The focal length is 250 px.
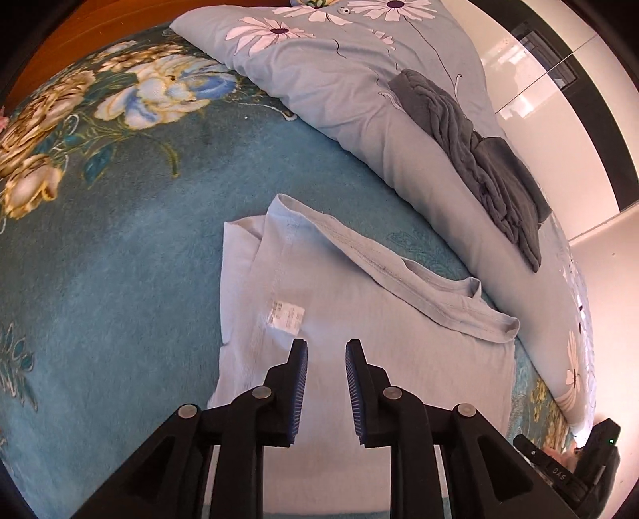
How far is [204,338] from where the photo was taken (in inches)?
5.79

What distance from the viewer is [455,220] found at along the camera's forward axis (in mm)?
249

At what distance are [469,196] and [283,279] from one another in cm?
27.4

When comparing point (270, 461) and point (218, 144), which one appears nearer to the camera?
point (270, 461)

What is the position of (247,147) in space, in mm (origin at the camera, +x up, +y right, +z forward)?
(131, -75, 209)

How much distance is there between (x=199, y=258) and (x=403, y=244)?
0.198m

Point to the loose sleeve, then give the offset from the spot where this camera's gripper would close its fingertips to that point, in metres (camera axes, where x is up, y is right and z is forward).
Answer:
(459, 300), offset (0.014, 0.146, 0.102)

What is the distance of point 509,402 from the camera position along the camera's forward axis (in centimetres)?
23.9

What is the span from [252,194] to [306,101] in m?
0.139

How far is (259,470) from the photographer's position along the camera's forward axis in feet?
0.164

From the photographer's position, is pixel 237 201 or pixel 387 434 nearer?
pixel 387 434

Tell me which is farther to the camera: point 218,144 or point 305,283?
point 218,144

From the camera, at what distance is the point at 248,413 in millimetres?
66

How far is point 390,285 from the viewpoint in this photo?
200mm

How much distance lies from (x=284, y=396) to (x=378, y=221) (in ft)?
0.680

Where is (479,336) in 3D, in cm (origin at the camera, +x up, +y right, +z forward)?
(-6.5, 18.1, 23.6)

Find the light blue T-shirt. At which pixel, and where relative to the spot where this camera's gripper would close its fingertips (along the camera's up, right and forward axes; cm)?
(360, 319), offset (0.4, 2.8, 5.4)

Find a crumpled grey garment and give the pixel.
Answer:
(479, 160)

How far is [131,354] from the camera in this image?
120 millimetres

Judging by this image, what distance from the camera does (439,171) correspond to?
250 mm

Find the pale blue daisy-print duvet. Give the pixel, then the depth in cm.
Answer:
(340, 80), 21.6 cm
